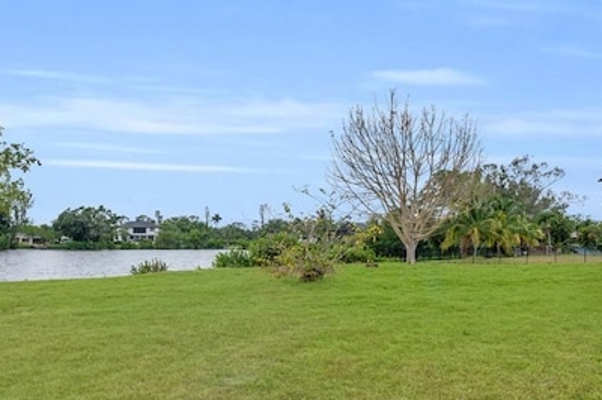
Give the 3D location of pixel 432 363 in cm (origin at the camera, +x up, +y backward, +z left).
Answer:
(-126, -492, -101)

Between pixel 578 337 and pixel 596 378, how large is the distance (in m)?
1.28

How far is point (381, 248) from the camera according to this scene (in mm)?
30953

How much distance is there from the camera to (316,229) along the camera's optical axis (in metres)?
11.5

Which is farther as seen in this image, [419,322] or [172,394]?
[419,322]

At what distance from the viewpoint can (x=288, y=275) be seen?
1035 cm

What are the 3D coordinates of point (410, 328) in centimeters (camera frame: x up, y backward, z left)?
(-125, -619, -105)

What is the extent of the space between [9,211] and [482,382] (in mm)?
14866

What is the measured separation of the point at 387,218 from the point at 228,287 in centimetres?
1743

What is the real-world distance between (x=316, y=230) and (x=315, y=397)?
7391 mm

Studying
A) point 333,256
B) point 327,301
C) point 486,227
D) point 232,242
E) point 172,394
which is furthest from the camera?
point 486,227

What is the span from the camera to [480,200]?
102ft

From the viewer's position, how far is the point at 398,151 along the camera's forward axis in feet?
83.4

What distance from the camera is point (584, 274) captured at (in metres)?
11.3

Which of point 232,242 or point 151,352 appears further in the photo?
point 232,242

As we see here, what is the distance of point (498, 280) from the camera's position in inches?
401

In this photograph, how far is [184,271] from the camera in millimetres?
12700

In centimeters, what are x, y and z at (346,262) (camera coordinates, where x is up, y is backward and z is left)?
(-155, -1569, -111)

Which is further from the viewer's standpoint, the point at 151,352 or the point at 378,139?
the point at 378,139

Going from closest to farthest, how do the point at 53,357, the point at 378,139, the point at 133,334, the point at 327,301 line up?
the point at 53,357 → the point at 133,334 → the point at 327,301 → the point at 378,139

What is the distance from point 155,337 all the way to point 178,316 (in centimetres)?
116

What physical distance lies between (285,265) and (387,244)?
20.8 metres

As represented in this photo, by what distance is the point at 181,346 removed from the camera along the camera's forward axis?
5563mm
